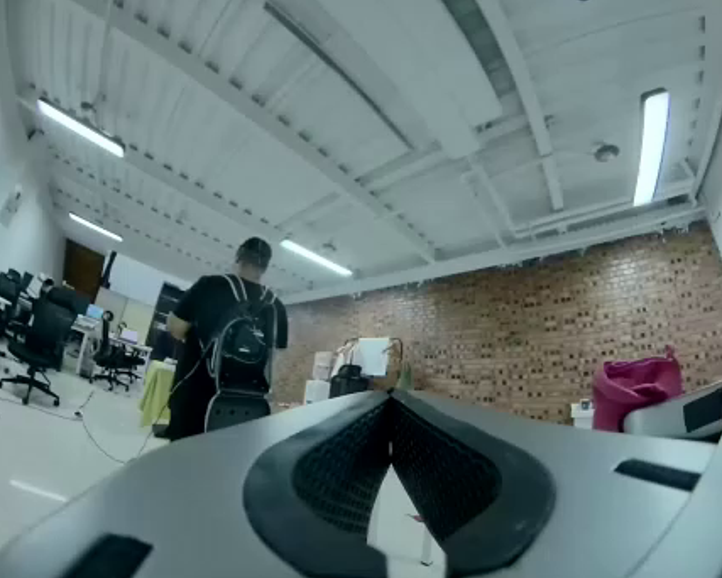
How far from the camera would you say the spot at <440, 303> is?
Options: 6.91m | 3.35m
3.35m

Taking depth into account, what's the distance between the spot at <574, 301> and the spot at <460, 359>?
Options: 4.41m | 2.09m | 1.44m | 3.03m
1.44m

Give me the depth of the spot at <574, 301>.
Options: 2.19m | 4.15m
2.19m

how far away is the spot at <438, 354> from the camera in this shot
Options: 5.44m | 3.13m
3.13m

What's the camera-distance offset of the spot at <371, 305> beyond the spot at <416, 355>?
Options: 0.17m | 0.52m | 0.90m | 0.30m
0.90m

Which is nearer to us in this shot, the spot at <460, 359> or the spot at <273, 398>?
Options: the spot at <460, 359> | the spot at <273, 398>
the spot at <460, 359>

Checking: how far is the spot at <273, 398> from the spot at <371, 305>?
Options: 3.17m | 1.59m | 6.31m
3.17m

